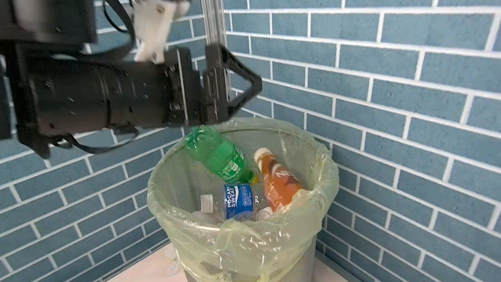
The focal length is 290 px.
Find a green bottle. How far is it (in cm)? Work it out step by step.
Location: (211, 148)
Endpoints: (191, 133), (252, 183)
Size in pixels = sqrt((252 - 191)^2 + (183 - 133)^2) = 79 px
True size: about 14.6 cm
Depth = focal length * true size / size in pixels = 290 * 14.6 / 79 = 53.6 cm
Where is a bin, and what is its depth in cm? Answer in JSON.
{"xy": [247, 262], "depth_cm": 29.8}
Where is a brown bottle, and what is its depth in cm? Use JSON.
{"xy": [281, 185], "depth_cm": 43.0}
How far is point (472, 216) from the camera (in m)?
0.387
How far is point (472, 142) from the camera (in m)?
0.357
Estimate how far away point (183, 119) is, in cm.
26.7
